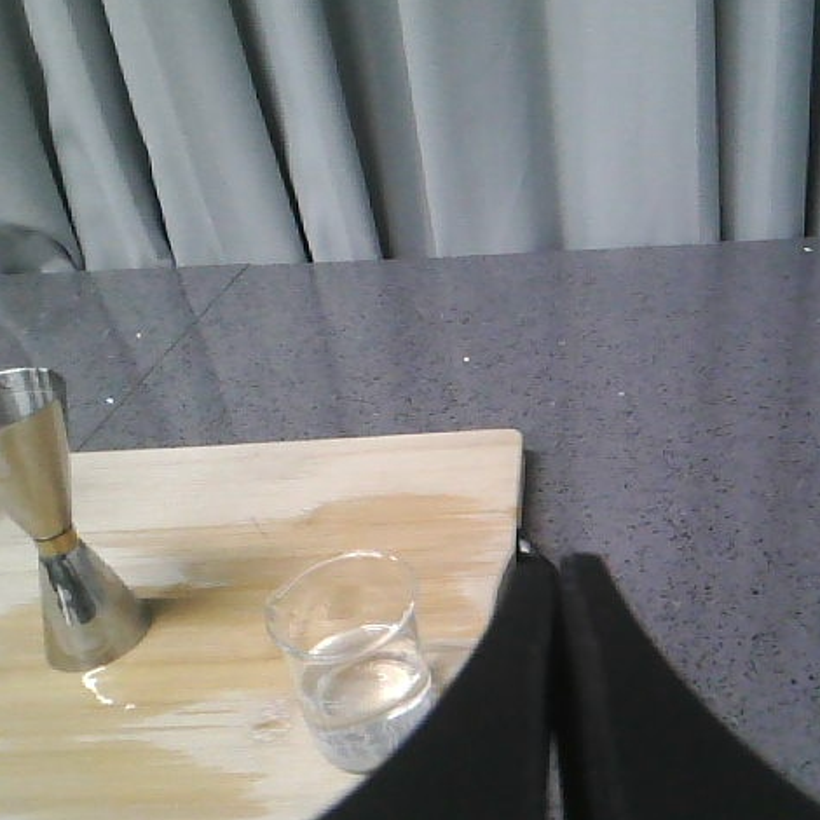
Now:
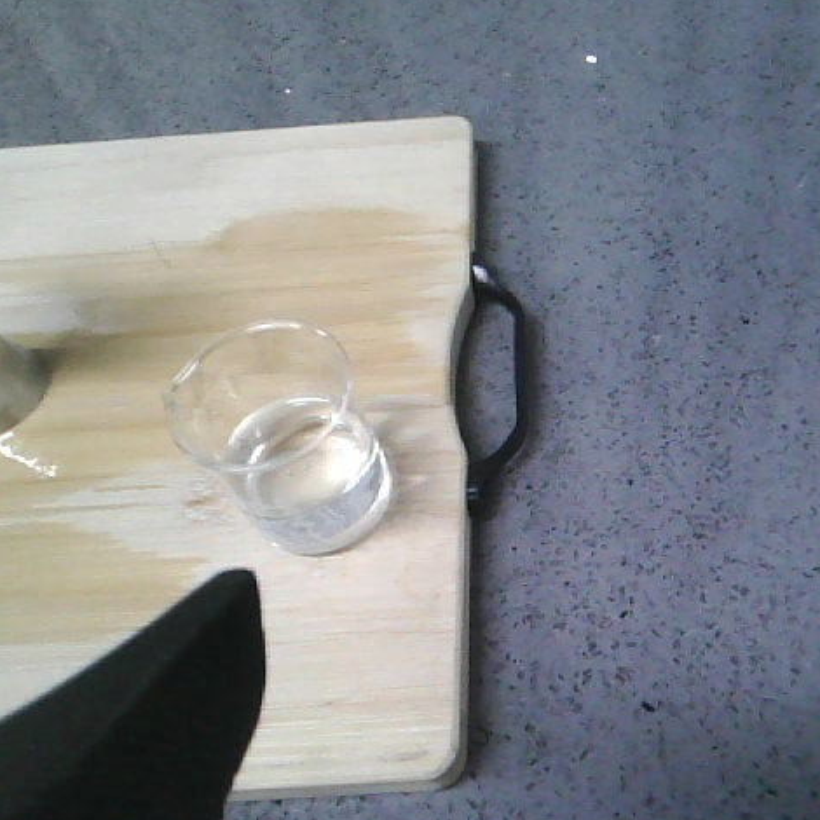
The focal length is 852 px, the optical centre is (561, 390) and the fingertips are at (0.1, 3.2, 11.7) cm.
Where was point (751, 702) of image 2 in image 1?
out of view
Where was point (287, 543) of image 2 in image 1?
[339, 758]
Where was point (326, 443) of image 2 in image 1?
[387, 667]
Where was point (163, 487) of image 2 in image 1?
[236, 712]
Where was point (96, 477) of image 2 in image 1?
[179, 702]
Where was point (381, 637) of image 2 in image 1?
out of view
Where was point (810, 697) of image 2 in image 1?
out of view
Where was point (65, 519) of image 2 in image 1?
[146, 737]
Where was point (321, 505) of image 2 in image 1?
[378, 717]
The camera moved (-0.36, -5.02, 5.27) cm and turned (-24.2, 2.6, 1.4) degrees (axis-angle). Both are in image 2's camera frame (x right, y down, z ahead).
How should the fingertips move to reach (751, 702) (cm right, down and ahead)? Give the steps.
In image 1: out of view, so can't triangulate
Depth ~ 25.0 cm
Right of the camera = (x - centre x) * depth / focal length = (751 - 561) * 25.0 / 852 = 5.6 cm
Down from the camera = (y - centre y) * depth / focal length = (702 - 390) * 25.0 / 852 = 9.2 cm
Offset = (right, down, depth) - fingertips = (5.6, 9.2, 25.0) - (0.1, 3.2, 11.7) = (5.5, 6.0, 13.3) cm
Between the fingers? no
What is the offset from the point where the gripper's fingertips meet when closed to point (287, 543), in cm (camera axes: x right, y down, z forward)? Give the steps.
In image 1: (339, 758)
Lens distortion: small
Without the rotation = (339, 758) rotated by (24.2, -2.6, -1.4) degrees = (321, 385)
Disparity in y = 385 - 543 = -158 px
Pixels from centre = 385 - 390 = -5 px
Depth = (focal length * move down - pixels from centre * move ahead) / disparity = (852 * (-5.02) - (-5) * 5.27) / (-158) = (-4277.04 - (-26.35)) / (-158) = -4250.69 / (-158) = 26.9 cm
Right of the camera = (x - centre x) * depth / focal length = (287 - 561) * 26.9 / 852 = -8.7 cm
Down from the camera = (y - centre y) * depth / focal length = (543 - 390) * 26.9 / 852 = 4.8 cm
Offset = (right, down, depth) - fingertips = (-8.7, 4.8, 26.9) - (0.1, 3.2, 11.7) = (-8.8, 1.6, 15.2) cm
Between the fingers? no
